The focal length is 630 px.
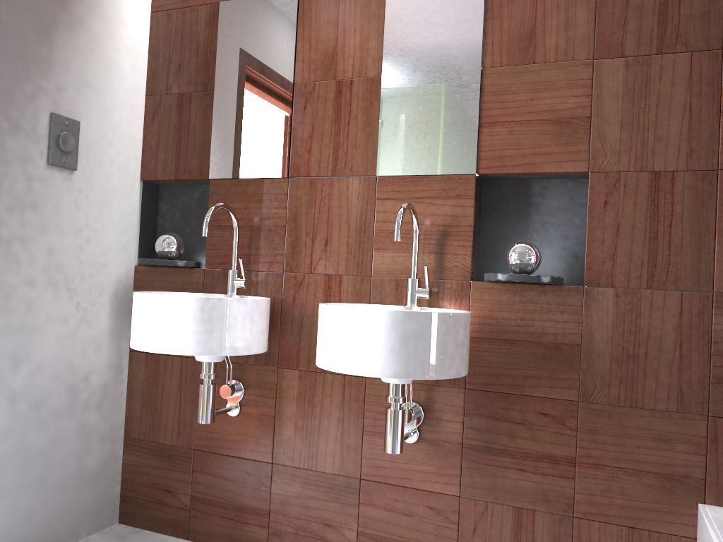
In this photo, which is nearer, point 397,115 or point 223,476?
point 397,115

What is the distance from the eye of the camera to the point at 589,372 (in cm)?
172

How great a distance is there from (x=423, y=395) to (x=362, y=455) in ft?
0.92

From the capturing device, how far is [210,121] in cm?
223

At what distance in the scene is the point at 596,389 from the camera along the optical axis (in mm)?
1711

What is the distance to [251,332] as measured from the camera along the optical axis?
1844mm

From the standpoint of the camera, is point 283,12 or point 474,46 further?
point 283,12

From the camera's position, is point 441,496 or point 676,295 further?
point 441,496

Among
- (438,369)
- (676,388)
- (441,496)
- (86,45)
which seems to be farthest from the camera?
(86,45)

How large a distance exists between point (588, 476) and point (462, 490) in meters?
0.36

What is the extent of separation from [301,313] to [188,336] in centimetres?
42

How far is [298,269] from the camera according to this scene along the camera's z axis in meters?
2.07

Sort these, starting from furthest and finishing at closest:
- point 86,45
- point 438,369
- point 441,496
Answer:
1. point 86,45
2. point 441,496
3. point 438,369

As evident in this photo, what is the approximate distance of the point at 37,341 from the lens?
1948 millimetres

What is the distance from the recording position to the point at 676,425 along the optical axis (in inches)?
64.4

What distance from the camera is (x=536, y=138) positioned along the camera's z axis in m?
1.80

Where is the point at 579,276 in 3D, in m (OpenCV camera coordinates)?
(0.64, 0.02, 1.85)

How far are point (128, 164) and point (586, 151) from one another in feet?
5.15

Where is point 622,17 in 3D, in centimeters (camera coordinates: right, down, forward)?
(72, -70, 173)

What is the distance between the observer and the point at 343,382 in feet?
6.54

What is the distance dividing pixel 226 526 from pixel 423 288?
1.08 m

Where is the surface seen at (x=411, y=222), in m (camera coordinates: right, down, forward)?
(0.15, -0.15, 1.93)

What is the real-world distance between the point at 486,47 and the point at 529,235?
577 mm
